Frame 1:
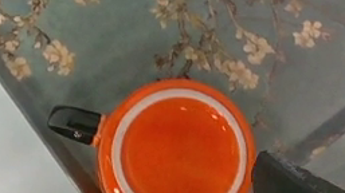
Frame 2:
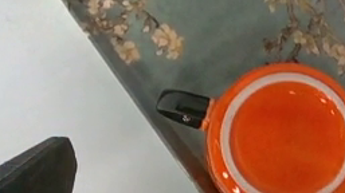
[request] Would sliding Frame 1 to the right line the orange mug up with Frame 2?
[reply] yes
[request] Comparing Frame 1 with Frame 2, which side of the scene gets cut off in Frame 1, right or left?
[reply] left
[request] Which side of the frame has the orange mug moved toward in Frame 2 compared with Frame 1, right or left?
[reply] right
